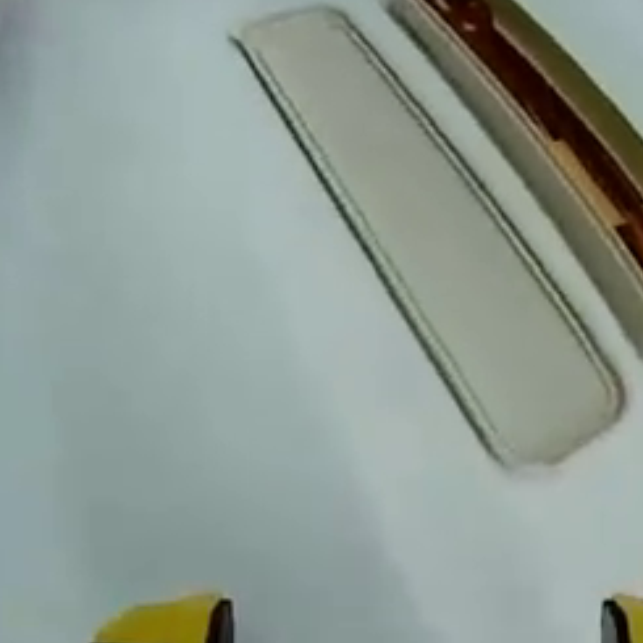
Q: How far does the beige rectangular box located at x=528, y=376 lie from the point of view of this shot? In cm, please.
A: 19 centimetres
